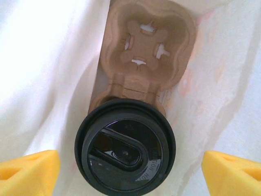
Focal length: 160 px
- More than 6 centimetres between the camera and the takeout coffee at column 124, row 147?
Options: No | Yes
- Yes
- The spot at pixel column 46, row 190 or the spot at pixel column 130, row 178, farther from camera?
Options: the spot at pixel column 46, row 190 | the spot at pixel column 130, row 178
- the spot at pixel column 130, row 178
- How much further from the lens than the spot at pixel column 221, row 166 is the spot at pixel column 119, row 135?
Options: 3.1 centimetres | 10.0 centimetres | 17.8 centimetres | 5.6 centimetres
- 5.6 centimetres
- How far is the spot at pixel column 8, row 172 from me, looking through this camera?
Options: 1.2 centimetres | 2.2 centimetres | 7.2 centimetres | 4.0 centimetres
- 7.2 centimetres
- For this image, determine the depth of the spot at pixel column 221, row 162.
Options: 7.6 centimetres | 4.2 centimetres
- 7.6 centimetres
- how far between the spot at pixel column 221, row 162 and the takeout coffee at column 124, row 147
Options: 7.5 centimetres | 14.0 centimetres
- 7.5 centimetres
- Could you work out the distance between the spot at pixel column 221, row 166 and the spot at pixel column 237, row 189?
- 1.2 centimetres
- How long would a straight line from the spot at pixel column 46, row 190 to the spot at pixel column 130, row 178 be?
Options: 4.3 centimetres | 12.6 centimetres | 21.5 centimetres | 7.3 centimetres
- 7.3 centimetres
